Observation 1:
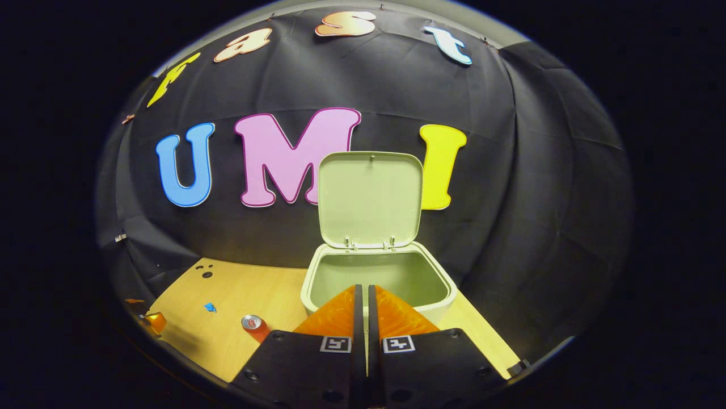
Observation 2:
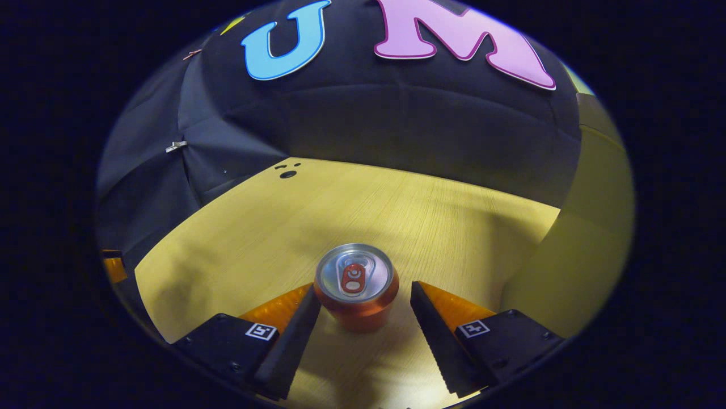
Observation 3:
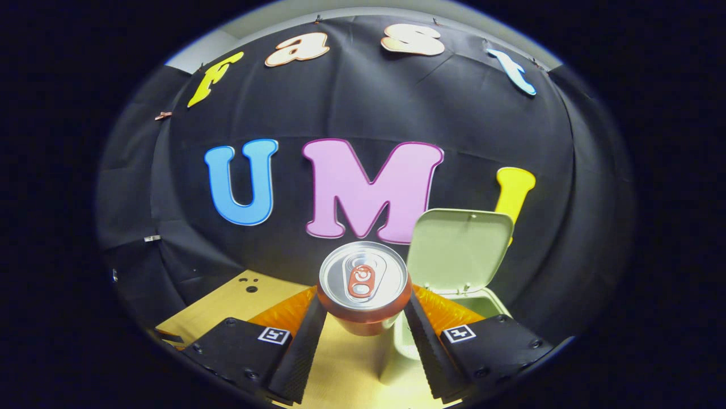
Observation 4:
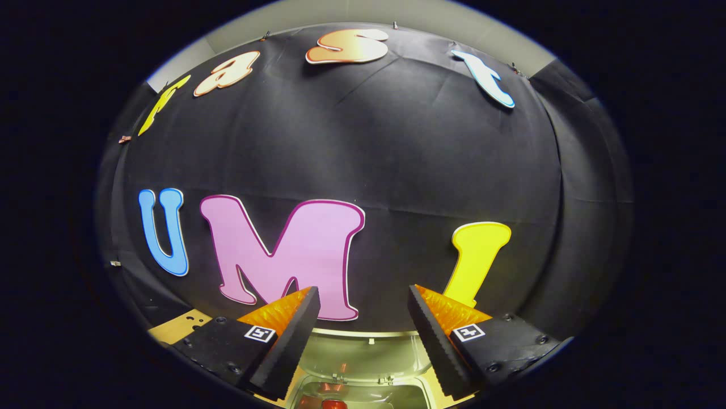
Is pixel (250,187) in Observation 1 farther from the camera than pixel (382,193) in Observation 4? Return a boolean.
True
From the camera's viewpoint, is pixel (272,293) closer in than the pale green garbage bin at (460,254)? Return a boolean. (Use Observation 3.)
False
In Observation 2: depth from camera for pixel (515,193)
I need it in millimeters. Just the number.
345
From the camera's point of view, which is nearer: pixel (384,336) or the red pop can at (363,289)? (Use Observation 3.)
red pop can at (363,289)
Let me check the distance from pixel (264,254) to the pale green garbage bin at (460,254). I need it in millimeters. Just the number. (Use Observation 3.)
641
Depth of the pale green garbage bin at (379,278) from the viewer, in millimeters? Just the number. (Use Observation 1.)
350
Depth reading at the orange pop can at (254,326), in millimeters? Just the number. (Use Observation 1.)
258
